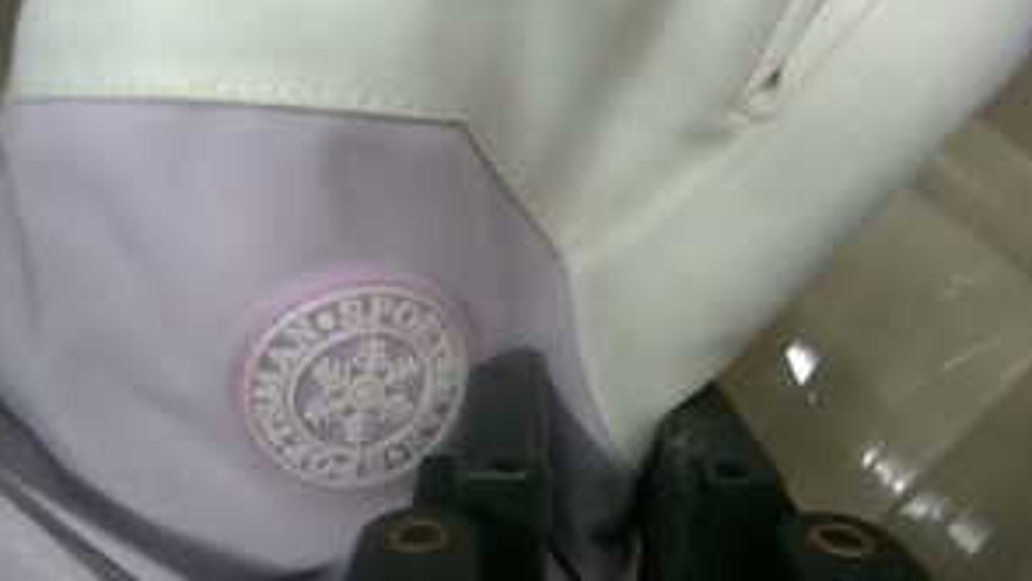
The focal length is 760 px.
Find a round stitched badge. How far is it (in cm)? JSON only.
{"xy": [355, 376], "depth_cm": 8.5}
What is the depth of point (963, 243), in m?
0.171
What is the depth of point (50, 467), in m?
0.081
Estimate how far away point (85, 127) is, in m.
0.075
